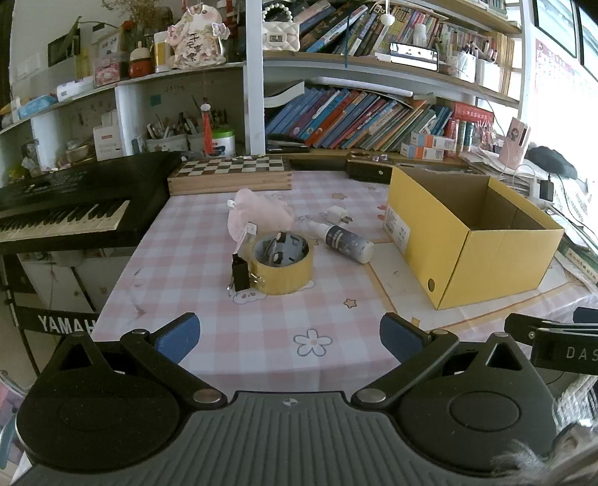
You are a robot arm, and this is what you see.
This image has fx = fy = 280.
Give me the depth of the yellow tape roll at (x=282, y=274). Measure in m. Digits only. 0.331
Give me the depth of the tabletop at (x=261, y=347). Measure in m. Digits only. 0.276
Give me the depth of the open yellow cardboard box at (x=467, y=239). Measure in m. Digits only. 0.254
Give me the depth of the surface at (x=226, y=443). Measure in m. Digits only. 0.044
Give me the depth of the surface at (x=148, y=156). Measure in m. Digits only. 0.679
